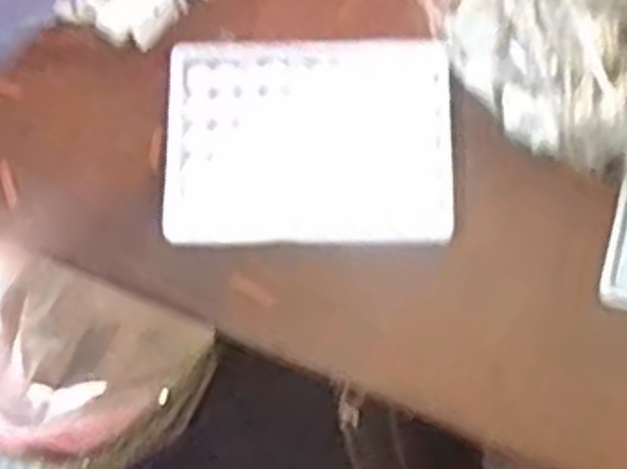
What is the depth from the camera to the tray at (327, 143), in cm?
47.6
